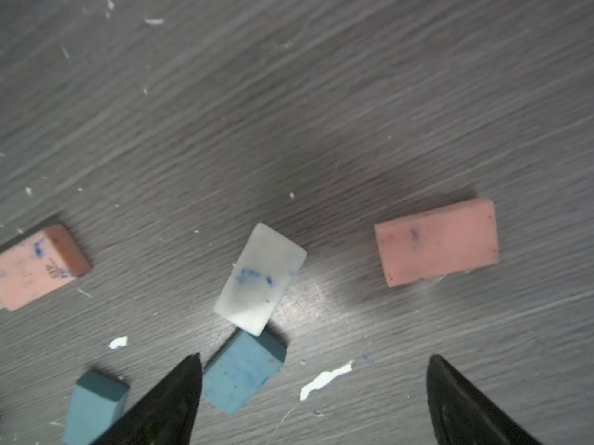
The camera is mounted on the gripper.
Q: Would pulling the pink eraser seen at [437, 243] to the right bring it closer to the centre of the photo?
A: No.
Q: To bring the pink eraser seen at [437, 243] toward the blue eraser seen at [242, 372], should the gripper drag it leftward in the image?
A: Yes.
